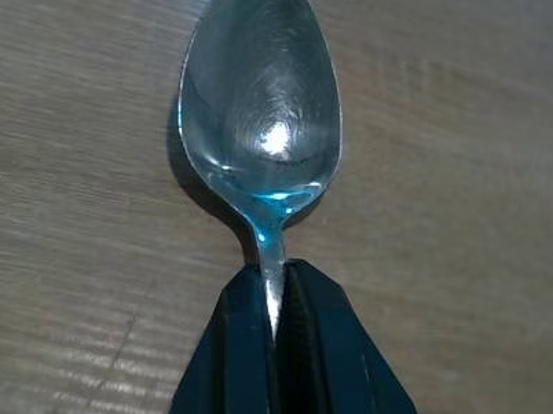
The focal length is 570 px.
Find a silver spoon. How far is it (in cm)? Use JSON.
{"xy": [263, 114], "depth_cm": 12.1}
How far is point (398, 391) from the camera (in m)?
0.078
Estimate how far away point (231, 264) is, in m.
0.114
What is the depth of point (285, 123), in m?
0.120
